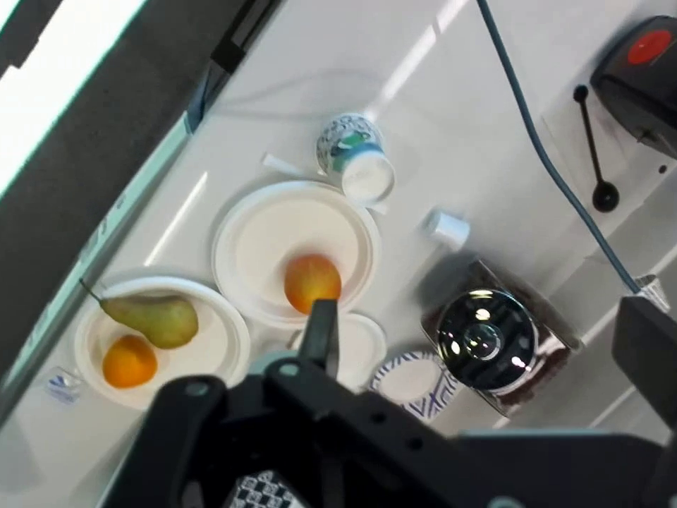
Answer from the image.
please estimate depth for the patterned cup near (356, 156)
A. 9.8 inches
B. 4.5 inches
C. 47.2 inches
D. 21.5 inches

D

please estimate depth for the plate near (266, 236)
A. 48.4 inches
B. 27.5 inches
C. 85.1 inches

B

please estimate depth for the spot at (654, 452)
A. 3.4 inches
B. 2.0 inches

A

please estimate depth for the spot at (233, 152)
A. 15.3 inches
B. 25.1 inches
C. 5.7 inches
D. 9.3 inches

B

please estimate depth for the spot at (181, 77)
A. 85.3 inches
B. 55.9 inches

B

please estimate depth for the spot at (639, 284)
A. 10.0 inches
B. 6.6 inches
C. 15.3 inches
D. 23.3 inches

D

